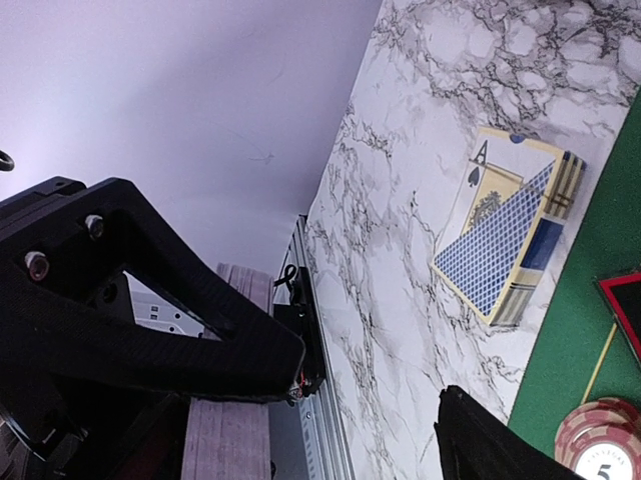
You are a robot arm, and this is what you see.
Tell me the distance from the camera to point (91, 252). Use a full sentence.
From where the picture was taken, point (91, 252) is about 7.8 cm away.

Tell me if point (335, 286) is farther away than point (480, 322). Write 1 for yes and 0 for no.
1

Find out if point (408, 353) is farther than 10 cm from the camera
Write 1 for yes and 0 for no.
1

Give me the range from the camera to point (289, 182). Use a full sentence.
Point (289, 182) lies at roughly 58.5 cm from the camera.

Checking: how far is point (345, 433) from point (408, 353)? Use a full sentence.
Going straight from point (345, 433) to point (408, 353) covers 13.8 cm.

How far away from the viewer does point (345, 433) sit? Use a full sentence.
The estimated depth of point (345, 433) from the camera is 31.3 cm.

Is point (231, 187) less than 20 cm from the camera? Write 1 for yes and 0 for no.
0

